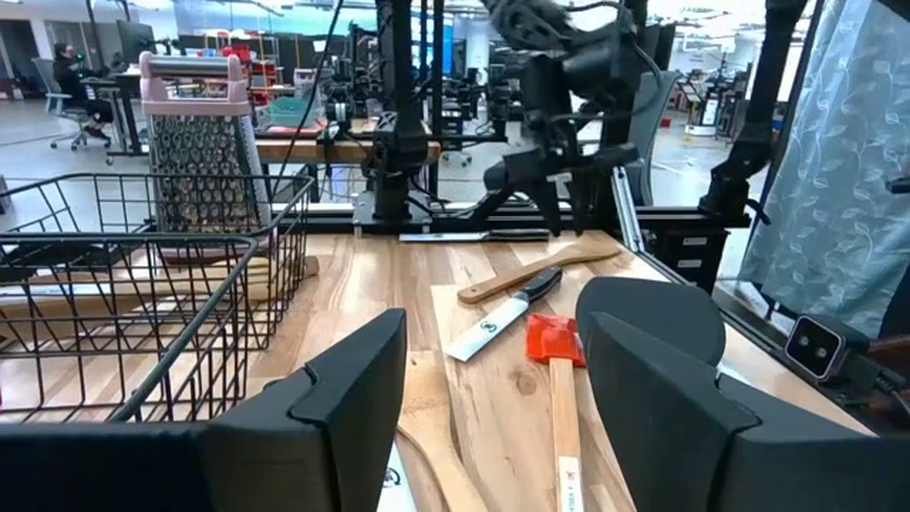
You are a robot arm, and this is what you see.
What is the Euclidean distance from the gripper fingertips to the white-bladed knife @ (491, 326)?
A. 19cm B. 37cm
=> B.
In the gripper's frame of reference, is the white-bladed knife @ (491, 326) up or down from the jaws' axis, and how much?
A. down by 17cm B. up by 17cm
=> A.
